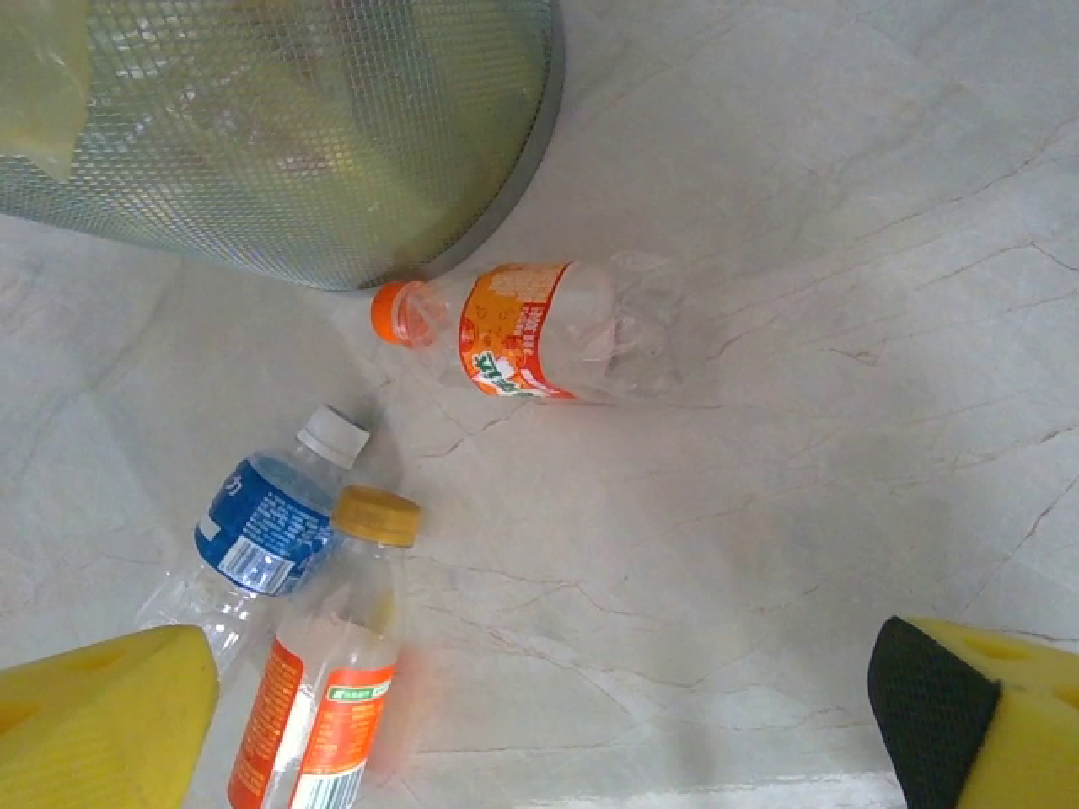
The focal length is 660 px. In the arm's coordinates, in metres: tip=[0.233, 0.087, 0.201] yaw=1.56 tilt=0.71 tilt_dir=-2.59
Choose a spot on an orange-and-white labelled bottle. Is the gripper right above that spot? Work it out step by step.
Orange-and-white labelled bottle: pixel (312, 723)
Going straight down, the gripper lands at: (743, 547)
Error right in the picture: about -0.177 m
Error up in the picture: about -0.076 m
Picture right, in the arm's axes = (cos(yaw), sin(yaw)) = (cos(1.56), sin(1.56)) = (0.011, 1.000)
Picture up, in the arm's axes = (-sin(yaw), cos(yaw)) = (-1.000, 0.011)
Move = error right * picture right + error up * picture up = -0.177 * (0.011, 1.000) + (-0.076) * (-1.000, 0.011) = (0.074, -0.178) m
New position = tip + move = (0.233, 0.087) + (0.074, -0.178) = (0.307, -0.091) m
Distance to move = sqrt(0.074^2 + (-0.178)^2) = 0.193 m
Lined up (within 0.02 m)? 0.193 >= 0.02, so no
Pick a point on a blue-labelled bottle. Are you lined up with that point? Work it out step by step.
Blue-labelled bottle: pixel (263, 531)
Going straight down, the gripper lands at: (743, 547)
Error right in the picture: about -0.205 m
Error up in the picture: about 0.007 m
Picture right, in the arm's axes = (cos(yaw), sin(yaw)) = (cos(1.56), sin(1.56)) = (0.011, 1.000)
Picture up, in the arm's axes = (-sin(yaw), cos(yaw)) = (-1.000, 0.011)
Move = error right * picture right + error up * picture up = -0.205 * (0.011, 1.000) + 0.007 * (-1.000, 0.011) = (-0.009, -0.205) m
New position = tip + move = (0.233, 0.087) + (-0.009, -0.205) = (0.224, -0.118) m
Distance to move = sqrt((-0.009)^2 + (-0.205)^2) = 0.205 m
Lined up (within 0.02 m)? 0.205 >= 0.02, so no
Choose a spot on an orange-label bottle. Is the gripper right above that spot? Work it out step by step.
Orange-label bottle: pixel (508, 307)
Going straight down, the gripper lands at: (743, 547)
Error right in the picture: about -0.074 m
Error up in the picture: about 0.094 m
Picture right, in the arm's axes = (cos(yaw), sin(yaw)) = (cos(1.56), sin(1.56)) = (0.011, 1.000)
Picture up, in the arm's axes = (-sin(yaw), cos(yaw)) = (-1.000, 0.011)
Move = error right * picture right + error up * picture up = -0.074 * (0.011, 1.000) + 0.094 * (-1.000, 0.011) = (-0.095, -0.073) m
New position = tip + move = (0.233, 0.087) + (-0.095, -0.073) = (0.138, 0.014) m
Distance to move = sqrt((-0.095)^2 + (-0.073)^2) = 0.120 m
Lined up (within 0.02 m)? 0.120 >= 0.02, so no
